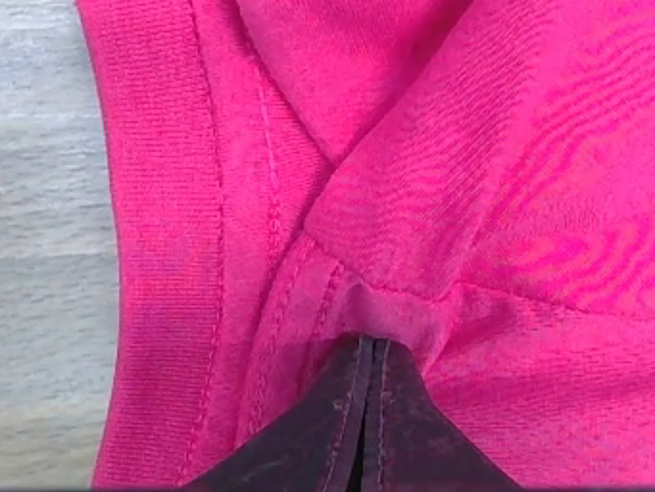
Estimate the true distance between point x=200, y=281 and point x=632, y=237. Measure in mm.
85 mm
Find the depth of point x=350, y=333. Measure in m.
0.141 m
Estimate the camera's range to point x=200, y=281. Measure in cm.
14.4 cm
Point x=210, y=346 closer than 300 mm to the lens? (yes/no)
yes
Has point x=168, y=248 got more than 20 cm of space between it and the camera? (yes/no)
no
